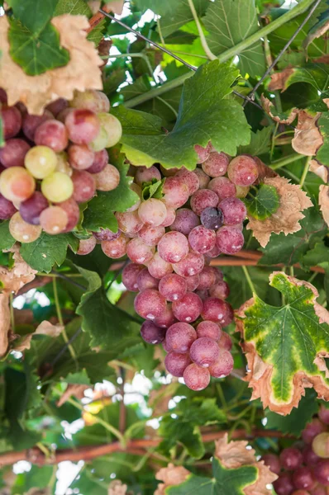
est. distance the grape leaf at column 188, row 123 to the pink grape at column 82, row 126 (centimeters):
10.3
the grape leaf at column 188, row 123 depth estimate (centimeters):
50.0
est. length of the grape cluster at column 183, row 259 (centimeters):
15.1
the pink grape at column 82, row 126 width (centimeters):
1.9
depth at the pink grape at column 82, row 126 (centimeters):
41.6
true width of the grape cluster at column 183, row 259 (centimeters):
8.4
